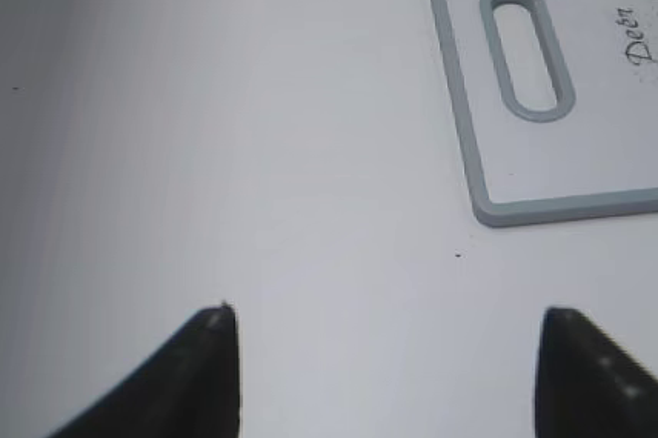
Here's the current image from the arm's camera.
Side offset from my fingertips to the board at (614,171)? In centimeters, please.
right 12.2 cm

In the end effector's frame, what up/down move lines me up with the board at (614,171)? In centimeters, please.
down 6.9 cm

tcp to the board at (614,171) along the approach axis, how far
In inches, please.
10.5 in

